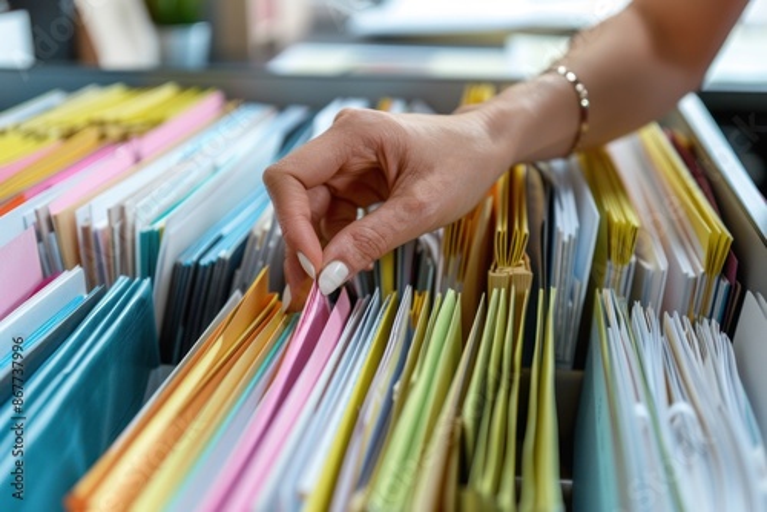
Relative to the camera, the gold bracelet @ (x=580, y=103) sits at a depth of 71.3 cm.
